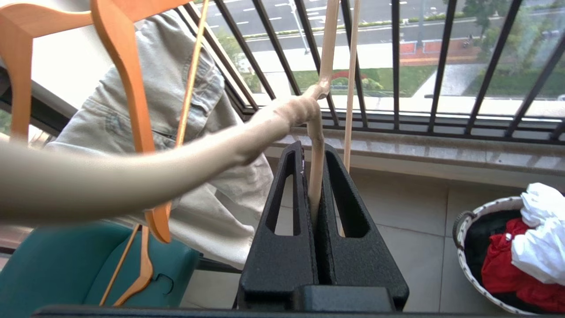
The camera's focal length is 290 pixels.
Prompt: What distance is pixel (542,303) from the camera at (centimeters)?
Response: Estimated at 73.9 cm.

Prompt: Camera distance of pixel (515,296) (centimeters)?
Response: It's about 78.5 cm away.

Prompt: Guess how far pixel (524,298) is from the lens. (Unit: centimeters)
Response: Close to 76.0 cm.

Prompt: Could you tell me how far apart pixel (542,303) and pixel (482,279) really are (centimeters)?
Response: The distance is about 13.1 cm.

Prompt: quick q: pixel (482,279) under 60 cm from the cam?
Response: no

